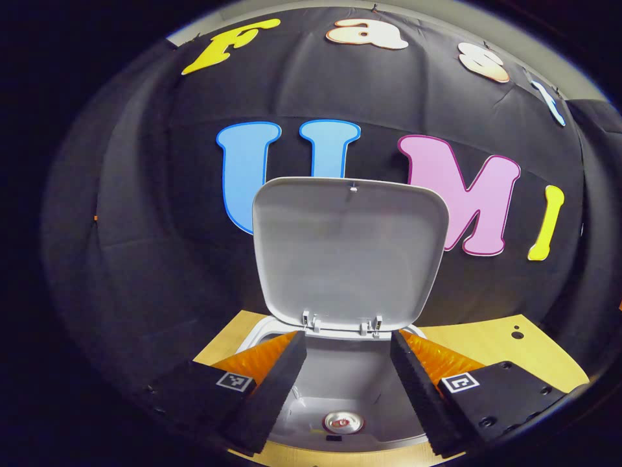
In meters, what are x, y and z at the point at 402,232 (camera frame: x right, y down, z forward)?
(0.084, -0.001, 0.178)

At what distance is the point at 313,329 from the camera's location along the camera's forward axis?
235 mm

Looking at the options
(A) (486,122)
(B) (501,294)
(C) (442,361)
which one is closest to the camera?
(C) (442,361)

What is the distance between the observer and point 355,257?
0.196 meters

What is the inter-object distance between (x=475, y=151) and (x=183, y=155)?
0.759m

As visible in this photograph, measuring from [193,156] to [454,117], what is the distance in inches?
26.14

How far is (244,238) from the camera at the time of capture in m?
0.522

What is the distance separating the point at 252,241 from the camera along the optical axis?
1.740 feet

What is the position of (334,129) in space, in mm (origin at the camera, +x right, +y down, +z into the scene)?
(39, -252, 389)

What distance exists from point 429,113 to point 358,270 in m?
0.428

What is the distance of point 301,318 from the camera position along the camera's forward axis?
0.241 metres

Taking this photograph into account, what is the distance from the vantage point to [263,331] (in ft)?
0.748

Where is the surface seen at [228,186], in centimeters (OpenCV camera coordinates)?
(-20.9, -13.1, 47.6)

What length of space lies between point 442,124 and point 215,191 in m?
0.578

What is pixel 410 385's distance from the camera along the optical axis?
69 mm

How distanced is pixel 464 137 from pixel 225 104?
59.3 cm

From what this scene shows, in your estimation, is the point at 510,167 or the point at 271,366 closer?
the point at 271,366

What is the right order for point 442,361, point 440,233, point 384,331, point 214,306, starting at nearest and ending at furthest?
point 442,361 < point 440,233 < point 384,331 < point 214,306

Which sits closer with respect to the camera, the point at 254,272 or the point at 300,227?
the point at 300,227

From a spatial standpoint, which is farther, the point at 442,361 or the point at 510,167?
the point at 510,167

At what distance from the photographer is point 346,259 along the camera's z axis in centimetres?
19.9

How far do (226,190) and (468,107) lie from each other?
2.108ft

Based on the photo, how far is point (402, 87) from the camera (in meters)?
0.323
